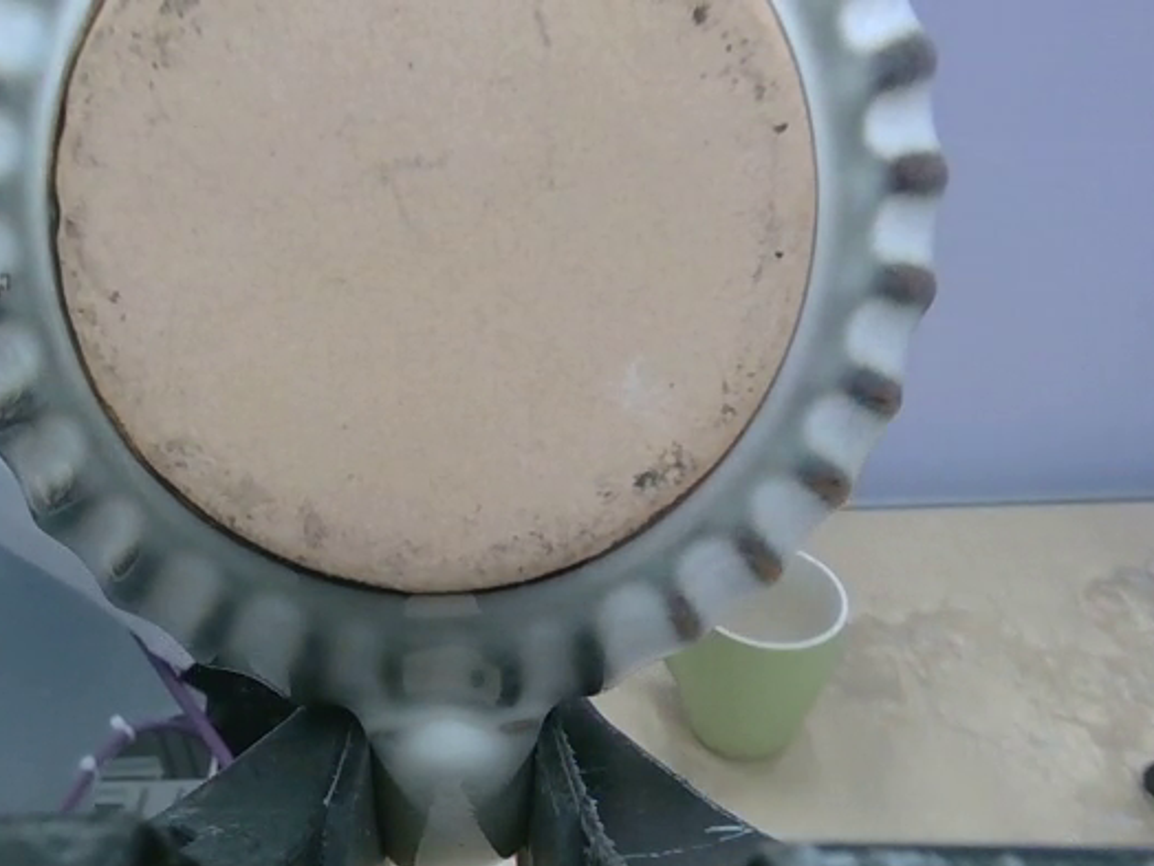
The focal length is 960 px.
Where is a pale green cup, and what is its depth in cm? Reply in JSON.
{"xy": [754, 670], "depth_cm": 47.5}
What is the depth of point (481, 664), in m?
0.090
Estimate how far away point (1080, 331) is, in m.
0.684
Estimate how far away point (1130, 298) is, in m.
0.668
